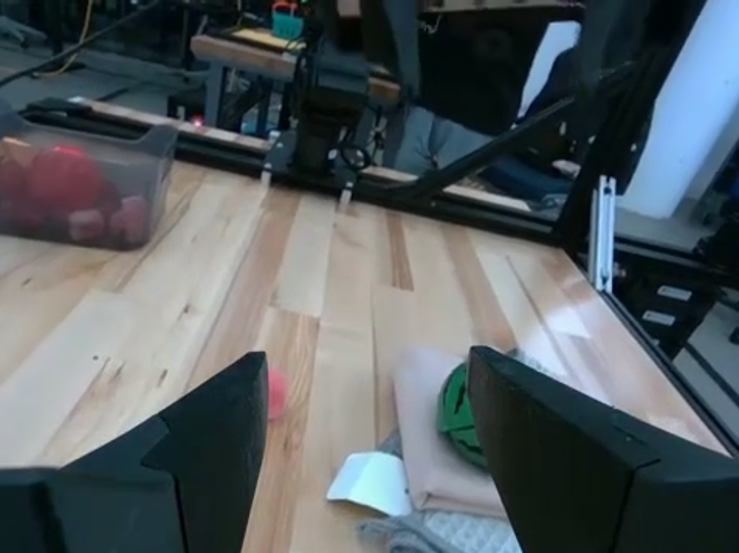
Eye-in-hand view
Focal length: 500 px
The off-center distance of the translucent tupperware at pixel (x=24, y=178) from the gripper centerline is 24.3cm left.
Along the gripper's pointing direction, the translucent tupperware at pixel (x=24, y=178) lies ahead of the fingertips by 29.8cm.
